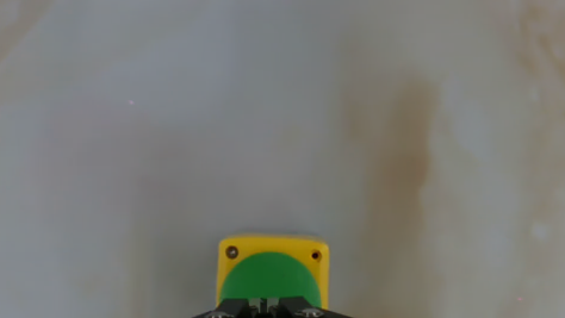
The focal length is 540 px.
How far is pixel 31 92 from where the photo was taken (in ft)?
1.30

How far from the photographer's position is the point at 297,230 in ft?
1.28

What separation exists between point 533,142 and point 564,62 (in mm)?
62

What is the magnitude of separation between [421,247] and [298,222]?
90 millimetres

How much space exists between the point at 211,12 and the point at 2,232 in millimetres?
222

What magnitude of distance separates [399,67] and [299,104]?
78 mm

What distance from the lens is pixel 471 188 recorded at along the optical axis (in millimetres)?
393

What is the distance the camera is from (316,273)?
32.4 cm

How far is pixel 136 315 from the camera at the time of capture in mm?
387

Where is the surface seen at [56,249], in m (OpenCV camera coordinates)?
(-0.165, 0.066, 0.389)

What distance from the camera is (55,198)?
15.38 inches

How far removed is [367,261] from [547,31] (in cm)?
21.1

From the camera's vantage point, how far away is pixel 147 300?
387 mm

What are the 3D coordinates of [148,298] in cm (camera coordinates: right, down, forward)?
(-9.7, 10.1, 38.7)

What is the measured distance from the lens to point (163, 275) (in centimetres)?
38.8

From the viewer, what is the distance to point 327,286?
323 mm

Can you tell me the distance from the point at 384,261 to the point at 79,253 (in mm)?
222

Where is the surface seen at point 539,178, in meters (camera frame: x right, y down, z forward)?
(0.184, 0.014, 0.393)
